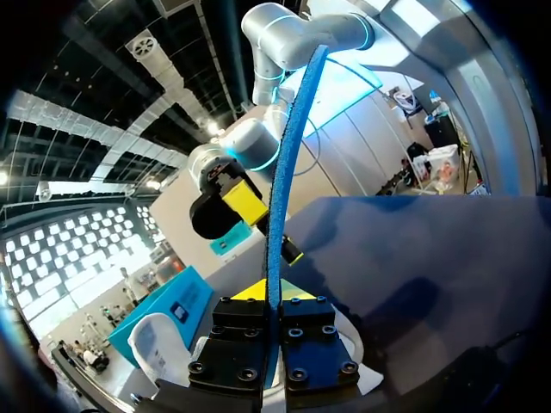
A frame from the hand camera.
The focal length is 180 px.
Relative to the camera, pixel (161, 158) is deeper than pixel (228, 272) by sixteen feet.
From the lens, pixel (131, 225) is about eighteen feet away.
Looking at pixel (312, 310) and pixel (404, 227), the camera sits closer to pixel (312, 310).
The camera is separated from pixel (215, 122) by nineteen feet.
